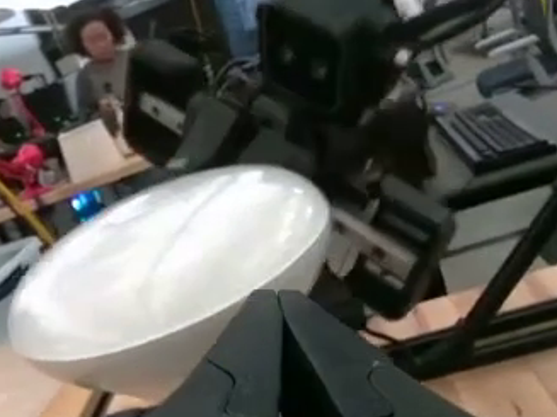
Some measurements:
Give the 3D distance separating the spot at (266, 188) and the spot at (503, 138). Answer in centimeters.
About 109.0 cm.

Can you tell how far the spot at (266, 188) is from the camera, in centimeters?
About 16.0 cm.

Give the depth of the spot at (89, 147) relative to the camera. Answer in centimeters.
About 229.1 cm.

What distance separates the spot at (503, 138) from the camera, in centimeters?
About 114.3 cm.

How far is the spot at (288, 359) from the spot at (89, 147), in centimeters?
About 236.5 cm.

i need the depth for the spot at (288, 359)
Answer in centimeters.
About 8.6 cm.

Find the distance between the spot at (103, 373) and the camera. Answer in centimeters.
About 12.0 cm.

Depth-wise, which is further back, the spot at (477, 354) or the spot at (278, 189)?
The spot at (477, 354).

